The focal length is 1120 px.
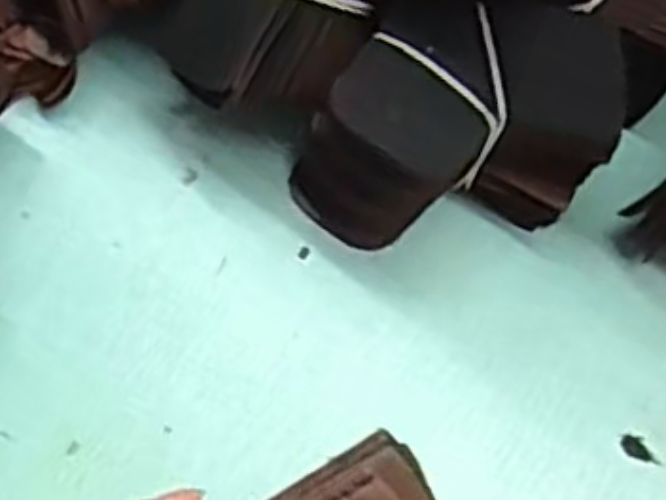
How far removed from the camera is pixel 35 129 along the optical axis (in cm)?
59.1

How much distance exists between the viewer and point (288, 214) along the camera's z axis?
23.02 inches

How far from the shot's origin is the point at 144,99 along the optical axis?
0.604m

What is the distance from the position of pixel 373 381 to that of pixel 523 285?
92 millimetres

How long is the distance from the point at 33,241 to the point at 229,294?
0.104 meters

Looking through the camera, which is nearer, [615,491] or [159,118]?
[615,491]

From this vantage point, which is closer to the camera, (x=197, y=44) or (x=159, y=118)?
(x=197, y=44)

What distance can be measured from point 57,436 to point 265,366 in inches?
4.12

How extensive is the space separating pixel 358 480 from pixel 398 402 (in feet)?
0.828

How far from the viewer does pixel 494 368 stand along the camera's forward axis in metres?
0.559

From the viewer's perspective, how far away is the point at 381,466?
0.302 m

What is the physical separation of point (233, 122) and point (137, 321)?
0.122 meters

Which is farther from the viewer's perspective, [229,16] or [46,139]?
[46,139]

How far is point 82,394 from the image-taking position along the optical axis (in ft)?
1.776

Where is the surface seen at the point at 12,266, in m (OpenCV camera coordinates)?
(-0.162, 0.008, 0.560)

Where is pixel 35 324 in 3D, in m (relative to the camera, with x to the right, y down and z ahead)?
(-0.148, 0.037, 0.551)

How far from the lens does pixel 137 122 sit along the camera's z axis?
59.9cm

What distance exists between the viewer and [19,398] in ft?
1.766

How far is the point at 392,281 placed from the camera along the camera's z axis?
57.4 cm

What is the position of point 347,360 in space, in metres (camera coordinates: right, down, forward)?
(0.007, 0.054, 0.556)

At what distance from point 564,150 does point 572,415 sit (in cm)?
12.8
